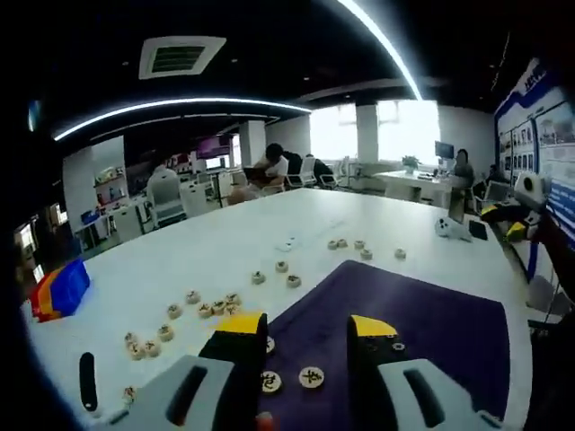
* **straight-line distance the point at (x=251, y=198) to the point at (x=280, y=300) (cm):** 221
* **camera depth of the point at (x=423, y=95) (cm):** 282
* **Distance (the point at (x=429, y=280), the point at (x=423, y=95)) (cm):** 483
* **the point at (x=207, y=157) vs the point at (x=429, y=280) nearer:** point at (x=429, y=280)
* **closer to viewer the point at (x=280, y=300) vs the point at (x=429, y=115):** point at (x=280, y=300)
* **the point at (x=319, y=367) range from camera (cm):** 18
* **the point at (x=319, y=367) → the point at (x=429, y=115) length (cm):** 510
